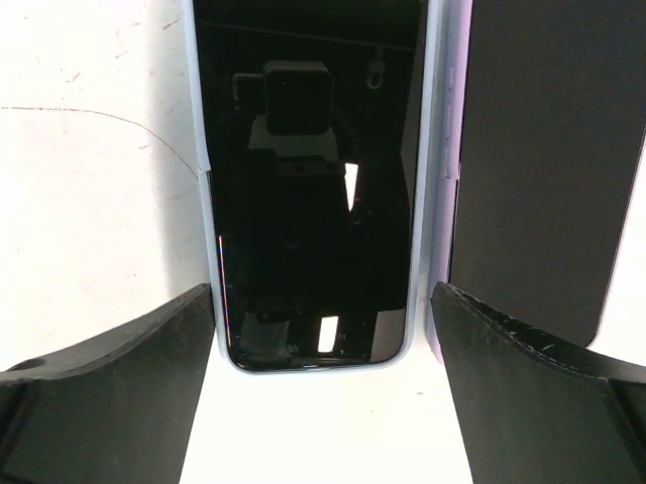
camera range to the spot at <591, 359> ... 7.5 cm
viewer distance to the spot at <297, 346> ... 15.2 cm
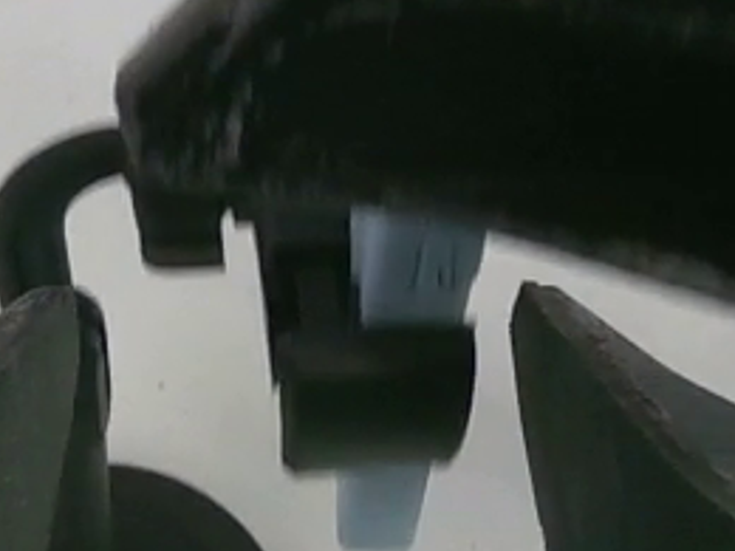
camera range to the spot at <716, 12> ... 7.6 cm
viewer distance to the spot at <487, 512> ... 34.7 cm
